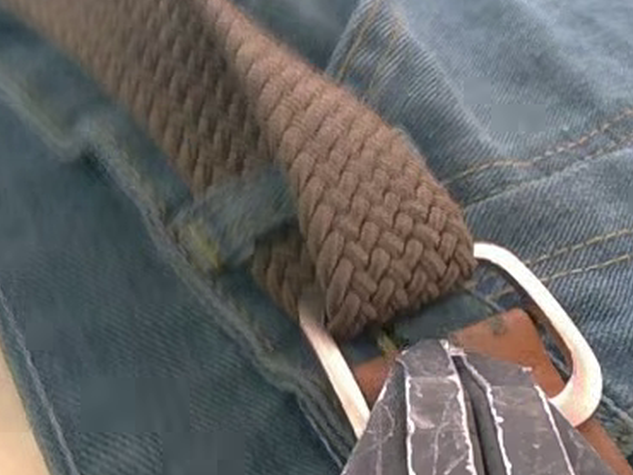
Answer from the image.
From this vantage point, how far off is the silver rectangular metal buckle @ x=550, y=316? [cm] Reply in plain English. About 11.1 centimeters from the camera.
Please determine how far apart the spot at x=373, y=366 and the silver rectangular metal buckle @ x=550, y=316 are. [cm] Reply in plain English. It comes to 3.2 centimeters.
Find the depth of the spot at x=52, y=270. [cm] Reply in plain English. That's 13.2 centimeters.
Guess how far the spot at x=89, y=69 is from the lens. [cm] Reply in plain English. Close to 14.8 centimeters.
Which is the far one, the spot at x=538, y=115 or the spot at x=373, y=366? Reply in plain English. The spot at x=538, y=115 is farther.
